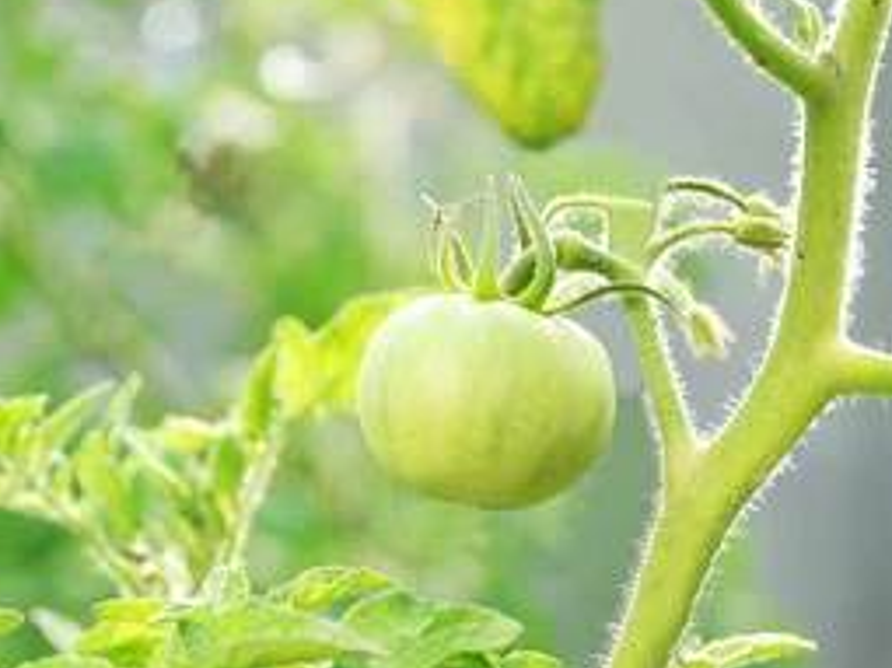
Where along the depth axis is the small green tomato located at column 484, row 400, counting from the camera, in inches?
It's 31.5 in away.

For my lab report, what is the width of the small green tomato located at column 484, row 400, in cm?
Approximately 4.8 cm.

